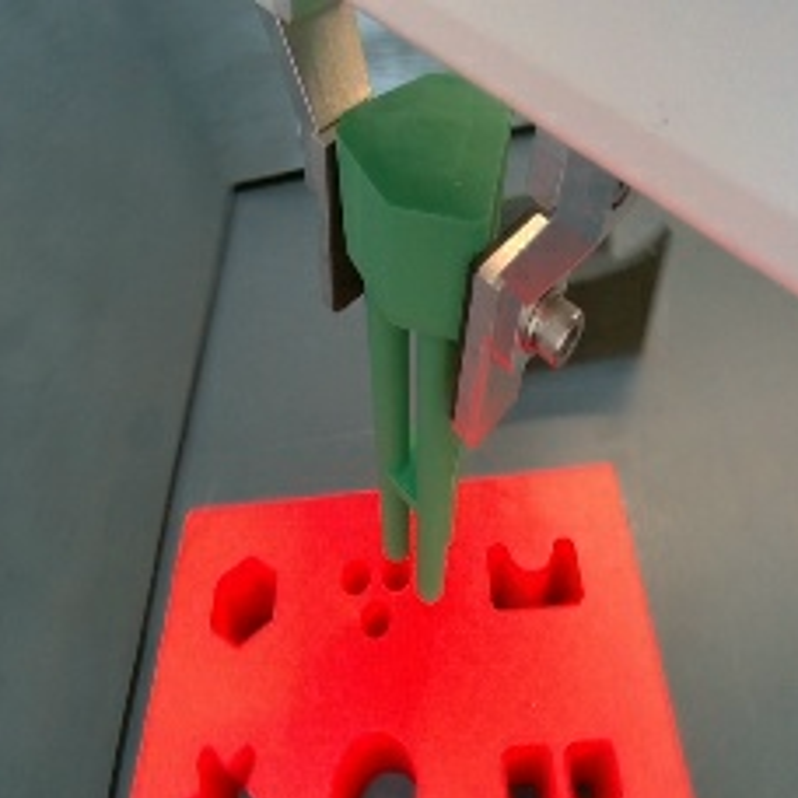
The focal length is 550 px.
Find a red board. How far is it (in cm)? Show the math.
Location: (530, 715)
Opposite edges: (155, 680), (663, 680)
Span in the image = 663 − 155 = 508 px
Real span ≈ 22.8 cm
Distance = focal length × real span / span in the image = 550 × 22.8 / 508 = 24.7 cm
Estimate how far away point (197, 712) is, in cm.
25.1
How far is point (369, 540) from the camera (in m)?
0.28
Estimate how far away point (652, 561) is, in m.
0.30
